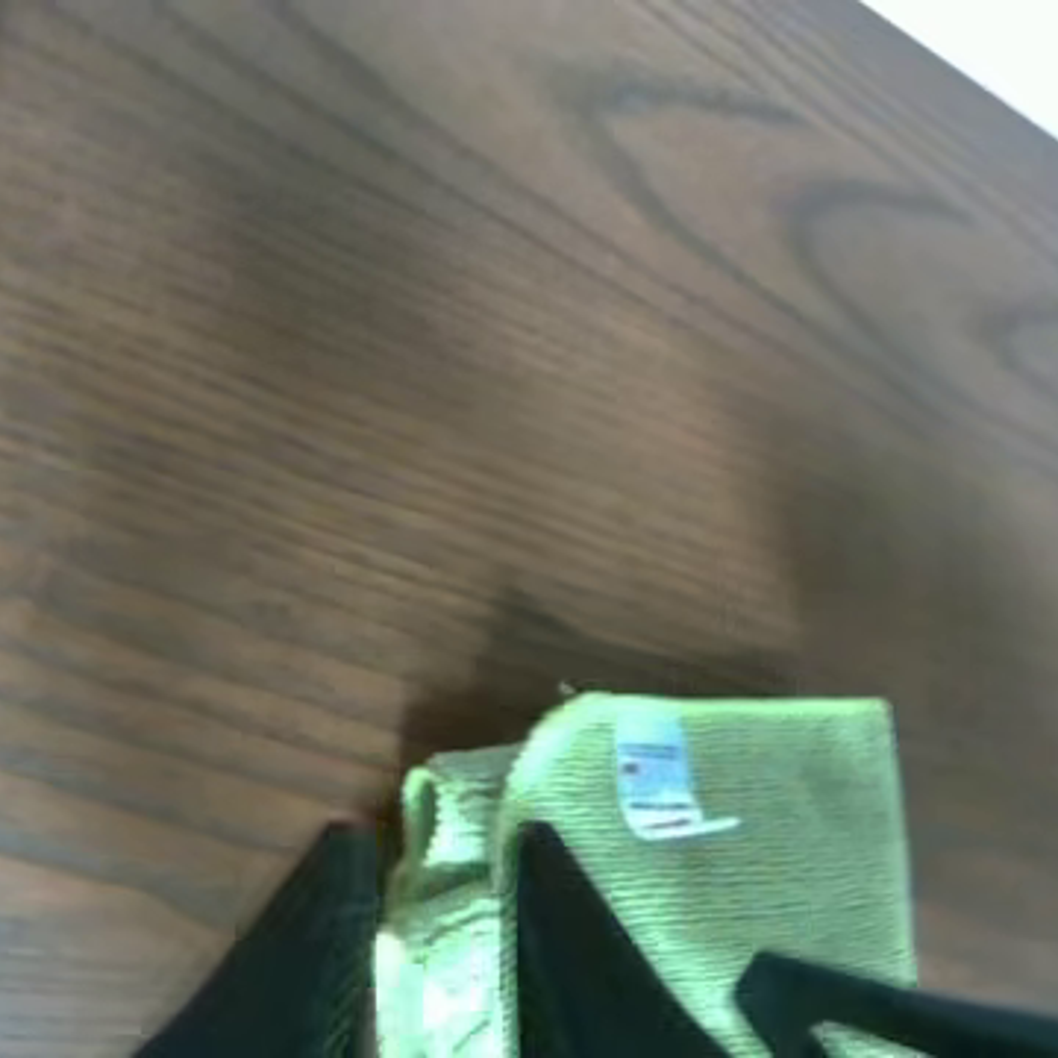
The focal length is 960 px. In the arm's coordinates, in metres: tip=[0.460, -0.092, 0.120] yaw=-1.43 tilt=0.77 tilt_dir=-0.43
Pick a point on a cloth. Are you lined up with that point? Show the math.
Cloth: pixel (786, 883)
Going straight down, the gripper lands at: (147, 771)
Gap right in the image ≈ 0.146 m
Gap up in the image ≈ -0.028 m
Image right, in the arm's axes = (cos(yaw), sin(yaw)) = (cos(-1.43), sin(-1.43)) = (0.140, -0.990)
Image up, in the arm's axes = (-sin(yaw), cos(yaw)) = (0.990, 0.140)
Move = gap right × image right + gap up × image up = 0.146 × (0.140, -0.990) + (-0.028) × (0.990, 0.140) = (-0.007, -0.148) m
Target = tip + move = (0.460, -0.092) + (-0.007, -0.148) = (0.453, -0.240) m
Distance to move = √((-0.007)² + (-0.148)²) = 0.148 m
Lined up (within 0.02 m)? 0.148 ≥ 0.02, so no
